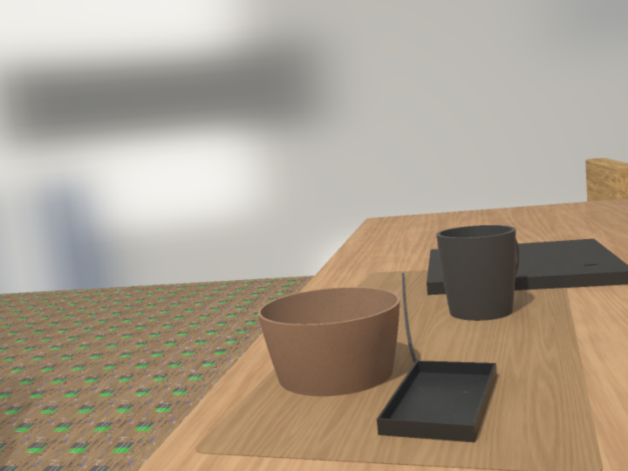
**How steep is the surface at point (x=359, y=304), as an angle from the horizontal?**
81°

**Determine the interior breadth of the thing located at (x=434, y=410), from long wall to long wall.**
0.06 metres

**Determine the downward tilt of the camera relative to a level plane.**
8°

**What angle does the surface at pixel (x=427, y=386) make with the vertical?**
90°

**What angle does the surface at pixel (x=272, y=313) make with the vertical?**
8°

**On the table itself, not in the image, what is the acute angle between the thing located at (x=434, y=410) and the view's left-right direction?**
68°

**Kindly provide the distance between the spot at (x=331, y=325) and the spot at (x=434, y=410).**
0.09 metres

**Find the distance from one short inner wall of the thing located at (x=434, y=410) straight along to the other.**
0.10 metres

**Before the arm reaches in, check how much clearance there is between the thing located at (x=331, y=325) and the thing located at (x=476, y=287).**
0.11 metres

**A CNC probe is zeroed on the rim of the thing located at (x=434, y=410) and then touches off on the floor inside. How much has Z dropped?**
0.01 metres

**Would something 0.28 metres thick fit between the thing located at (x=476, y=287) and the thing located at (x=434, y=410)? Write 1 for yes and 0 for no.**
0

